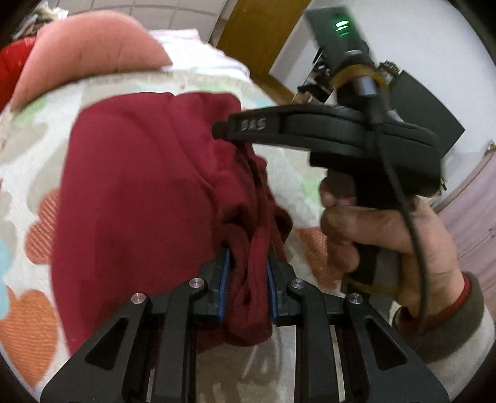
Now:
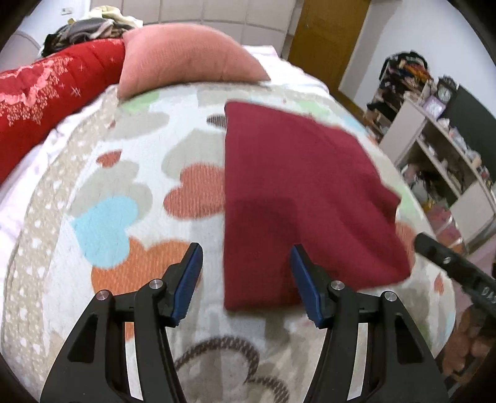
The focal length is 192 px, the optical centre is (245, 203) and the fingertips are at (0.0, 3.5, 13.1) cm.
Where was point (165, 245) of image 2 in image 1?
[28, 294]
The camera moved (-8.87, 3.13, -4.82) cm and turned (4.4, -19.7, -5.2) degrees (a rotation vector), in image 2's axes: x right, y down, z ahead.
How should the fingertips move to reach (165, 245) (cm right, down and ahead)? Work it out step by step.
In image 1: (28, 294)
Lens distortion: too large to triangulate
Depth by eye ≈ 16.8 cm
Right of the camera ≈ -7.6 cm
Down from the camera ≈ 4.0 cm
Offset = (right, down, depth) - fingertips = (-7.6, 4.0, 16.8) - (0.0, 3.5, 13.1) = (-7.6, 0.5, 3.7) cm
Between the fingers? no
